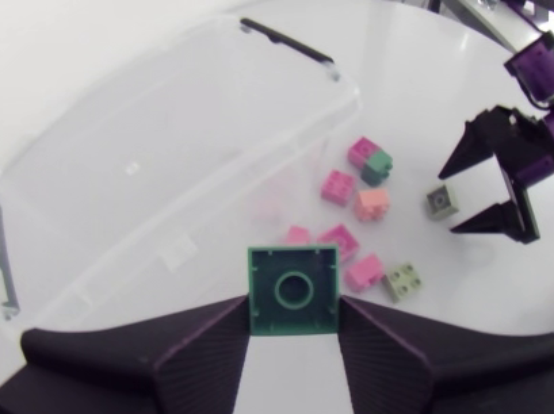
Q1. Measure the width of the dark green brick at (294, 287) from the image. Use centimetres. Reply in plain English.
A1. To grasp the dark green brick at (294, 287), the gripper must open about 3.1 cm.

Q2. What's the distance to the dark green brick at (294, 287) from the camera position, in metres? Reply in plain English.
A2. From where the picture was taken, the dark green brick at (294, 287) is about 0.104 m away.

